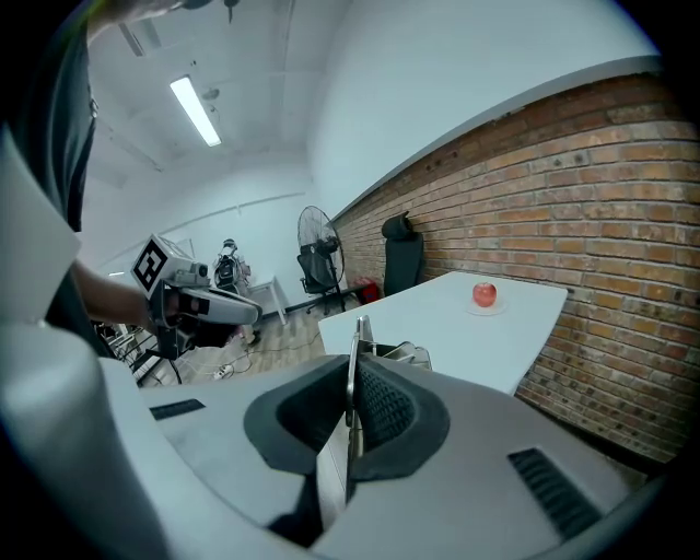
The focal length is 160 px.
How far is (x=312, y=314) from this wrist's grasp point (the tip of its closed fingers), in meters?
2.773

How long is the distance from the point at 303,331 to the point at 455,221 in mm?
2169

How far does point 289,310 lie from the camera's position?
305.9 cm

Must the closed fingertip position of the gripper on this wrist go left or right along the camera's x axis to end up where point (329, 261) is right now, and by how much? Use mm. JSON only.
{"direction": "left", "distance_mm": 214}

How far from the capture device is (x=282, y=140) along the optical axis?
2564 mm

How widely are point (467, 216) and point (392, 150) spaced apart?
60.9 centimetres

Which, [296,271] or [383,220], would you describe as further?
[296,271]

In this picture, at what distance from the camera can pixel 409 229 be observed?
111.9cm

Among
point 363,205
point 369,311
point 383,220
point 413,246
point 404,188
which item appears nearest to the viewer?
point 369,311

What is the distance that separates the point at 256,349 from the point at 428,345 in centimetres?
228.8

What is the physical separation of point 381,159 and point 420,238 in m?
0.634

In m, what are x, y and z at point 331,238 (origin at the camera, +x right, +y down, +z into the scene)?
(-0.187, -0.350, 1.564)

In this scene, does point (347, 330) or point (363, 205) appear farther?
point (363, 205)

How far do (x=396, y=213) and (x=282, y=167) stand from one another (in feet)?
8.723

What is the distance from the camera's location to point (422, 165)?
86.6 cm

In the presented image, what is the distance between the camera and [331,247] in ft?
5.237

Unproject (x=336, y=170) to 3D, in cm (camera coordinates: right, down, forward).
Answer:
(-17.7, -124.1, 175.5)

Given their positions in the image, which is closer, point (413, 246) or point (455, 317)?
point (455, 317)

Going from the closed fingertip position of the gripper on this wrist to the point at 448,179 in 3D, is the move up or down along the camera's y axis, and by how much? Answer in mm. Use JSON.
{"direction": "up", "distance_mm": 570}

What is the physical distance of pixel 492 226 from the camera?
61.4 centimetres

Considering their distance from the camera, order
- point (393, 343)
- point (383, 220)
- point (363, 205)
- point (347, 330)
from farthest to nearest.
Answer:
point (363, 205) > point (383, 220) > point (347, 330) > point (393, 343)

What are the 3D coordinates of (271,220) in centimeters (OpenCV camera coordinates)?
(-144.5, -99.9, 275.9)

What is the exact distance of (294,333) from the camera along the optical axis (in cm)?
220.8

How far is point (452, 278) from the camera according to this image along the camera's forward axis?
0.802 metres

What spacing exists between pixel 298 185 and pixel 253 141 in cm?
127.2

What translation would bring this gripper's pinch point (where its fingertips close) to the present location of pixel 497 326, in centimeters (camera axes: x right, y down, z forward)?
(41.3, 9.0, 25.6)

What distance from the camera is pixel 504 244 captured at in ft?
1.908
